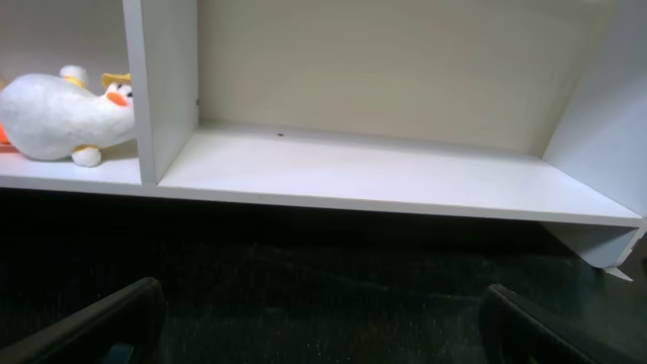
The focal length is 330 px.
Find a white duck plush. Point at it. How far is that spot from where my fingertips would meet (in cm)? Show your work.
Where the fingertips would meet: at (322, 287), depth ≈ 9.9 cm
White duck plush: at (64, 121), depth ≈ 28.7 cm
Ahead = object depth - fingertip depth = 28.7 - 9.9 = 18.8 cm
Right of the fingertips ≈ -22.6 cm
Down from the fingertips ≈ -8.6 cm
Total distance = √(ahead² + right² + down²) = √(18.8² + (-22.6)² + (-8.6)²) = 30.6 cm
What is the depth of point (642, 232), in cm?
38.8
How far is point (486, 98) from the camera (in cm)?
49.0
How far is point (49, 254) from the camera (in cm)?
33.4
